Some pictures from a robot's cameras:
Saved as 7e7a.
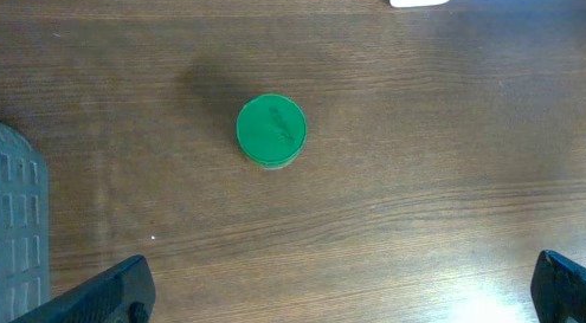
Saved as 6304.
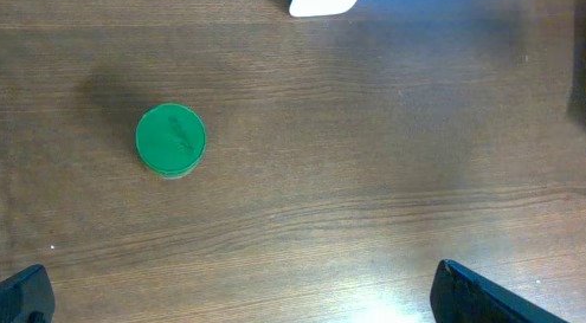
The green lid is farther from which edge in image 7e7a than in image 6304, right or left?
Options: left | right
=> left
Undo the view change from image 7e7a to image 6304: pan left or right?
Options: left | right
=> left
